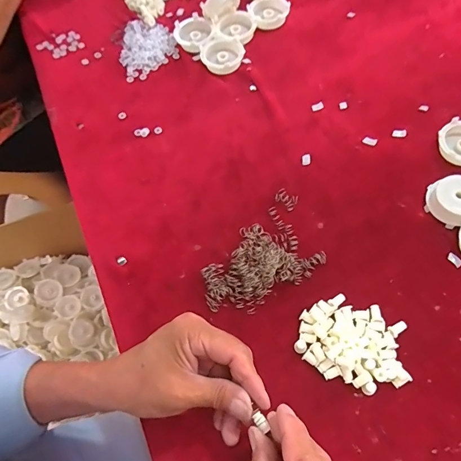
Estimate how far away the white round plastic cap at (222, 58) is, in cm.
49.9
